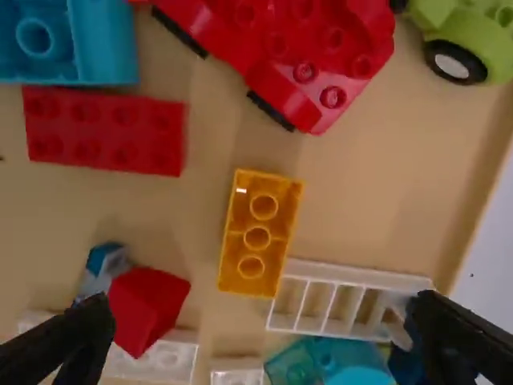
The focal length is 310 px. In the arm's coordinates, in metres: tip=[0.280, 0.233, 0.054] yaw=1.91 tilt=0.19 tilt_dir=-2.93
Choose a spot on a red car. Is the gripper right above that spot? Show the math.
Red car: at (305, 55)
Where the gripper would land: (261, 233)
Gap right in the image ≈ 0.018 m
Gap up in the image ≈ 0.078 m
Image right, in the arm's axes = (cos(yaw), sin(yaw)) = (cos(1.91), sin(1.91)) = (-0.333, 0.943)
Image up, in the arm's axes = (-sin(yaw), cos(yaw)) = (-0.943, -0.333)
Move = gap right × image right + gap up × image up = 0.018 × (-0.333, 0.943) + 0.078 × (-0.943, -0.333) = (-0.080, -0.009) m
Target = tip + move = (0.280, 0.233) + (-0.080, -0.009) = (0.200, 0.224) m
Length of the move = √((-0.080)² + (-0.009)²) = 0.081 m
Lined up (within 0.02 m)? 0.081 ≥ 0.02, so no
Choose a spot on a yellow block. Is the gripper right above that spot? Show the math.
Yellow block: at (264, 200)
Where the gripper would land: (261, 233)
Gap right in the image ≈ 0.002 m
Gap up in the image ≈ 0.016 m
Image right, in the arm's axes = (cos(yaw), sin(yaw)) = (cos(1.91), sin(1.91)) = (-0.333, 0.943)
Image up, in the arm's axes = (-sin(yaw), cos(yaw)) = (-0.943, -0.333)
Move = gap right × image right + gap up × image up = 0.002 × (-0.333, 0.943) + 0.016 × (-0.943, -0.333) = (-0.016, -0.003) m
Target = tip + move = (0.280, 0.233) + (-0.016, -0.003) = (0.264, 0.230) m
Length of the move = √((-0.016)² + (-0.003)²) = 0.016 m
Lined up (within 0.02 m)? 0.016 < 0.02, so yes
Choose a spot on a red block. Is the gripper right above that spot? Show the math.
Red block: at (88, 128)
Where the gripper would land: (261, 233)
Gap right in the image ≈ -0.074 m
Gap up in the image ≈ 0.051 m
Image right, in the arm's axes = (cos(yaw), sin(yaw)) = (cos(1.91), sin(1.91)) = (-0.333, 0.943)
Image up, in the arm's axes = (-sin(yaw), cos(yaw)) = (-0.943, -0.333)
Move = gap right × image right + gap up × image up = -0.074 × (-0.333, 0.943) + 0.051 × (-0.943, -0.333) = (-0.023, -0.087) m
Target = tip + move = (0.280, 0.233) + (-0.023, -0.087) = (0.257, 0.146) m
Length of the move = √((-0.023)² + (-0.087)²) = 0.090 m
Lined up (within 0.02 m)? 0.090 ≥ 0.02, so no
